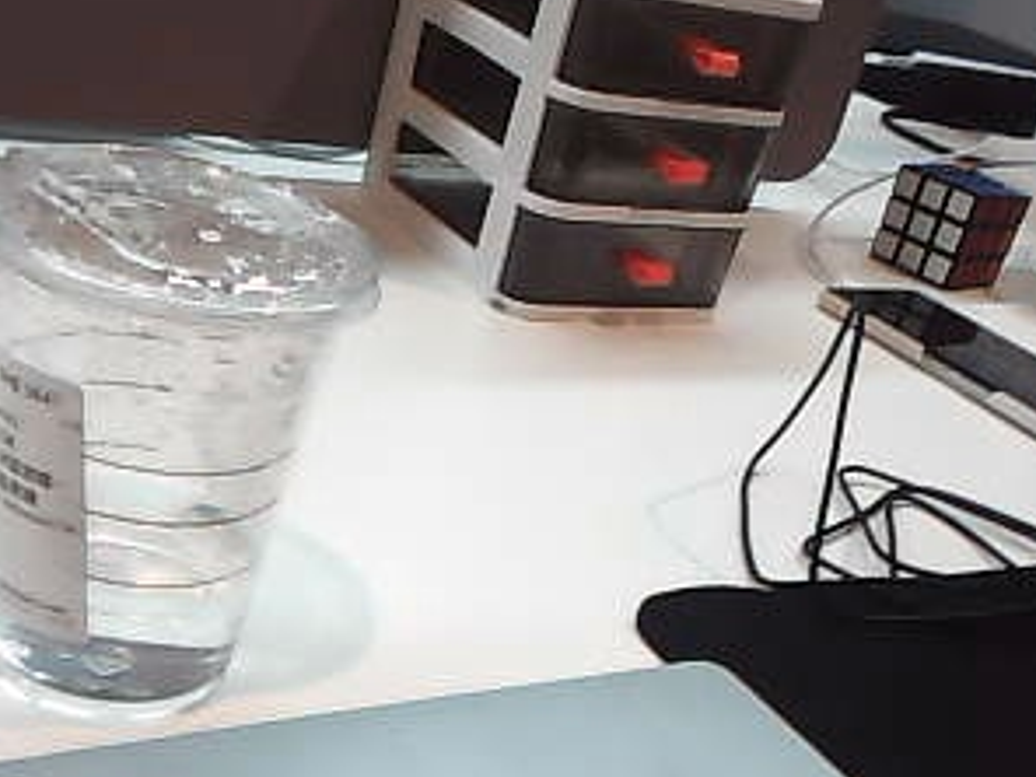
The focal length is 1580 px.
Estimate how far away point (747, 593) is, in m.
0.524
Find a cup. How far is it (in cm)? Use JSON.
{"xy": [173, 295], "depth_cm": 33.1}
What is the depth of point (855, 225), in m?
1.030
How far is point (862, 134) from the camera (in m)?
1.293
